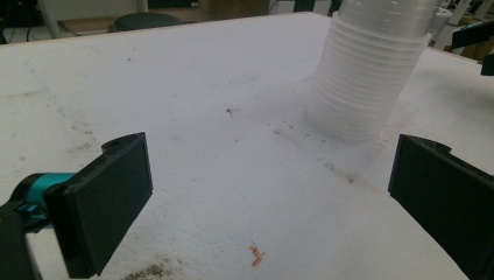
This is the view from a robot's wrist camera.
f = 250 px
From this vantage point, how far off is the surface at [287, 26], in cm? Looks like 52.6 centimetres.
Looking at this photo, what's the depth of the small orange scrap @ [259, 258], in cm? The camera is 12.9 centimetres from the small orange scrap @ [259, 258].
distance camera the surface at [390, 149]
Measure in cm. Maybe 21.9 centimetres.
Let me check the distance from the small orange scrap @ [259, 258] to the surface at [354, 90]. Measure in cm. 14.0 centimetres
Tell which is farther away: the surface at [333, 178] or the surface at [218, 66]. The surface at [218, 66], it's more distant.
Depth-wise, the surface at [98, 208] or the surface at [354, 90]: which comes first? The surface at [98, 208] is closer.
